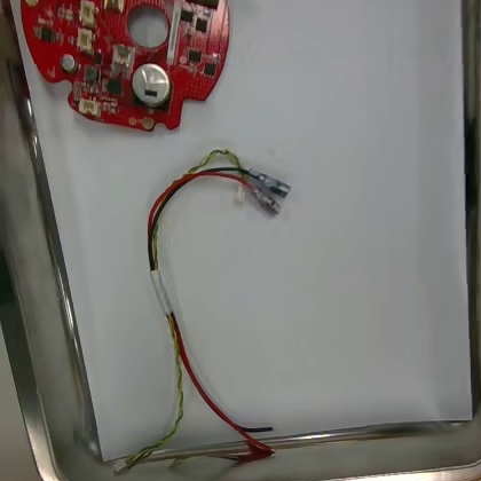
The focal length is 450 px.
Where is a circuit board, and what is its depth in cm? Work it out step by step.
Pixel: (77, 7)
Endpoints: (23, 24), (228, 24)
Apparent span = 228 - 23 = 205 px
Physical span: about 9.1 cm
Distance from the camera = focal length * physical span / apparent span = 450 * 9.1 / 205 = 20.0 cm
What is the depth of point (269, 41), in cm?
21.5
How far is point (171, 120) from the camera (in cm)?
21.7
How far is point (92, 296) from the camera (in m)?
0.240
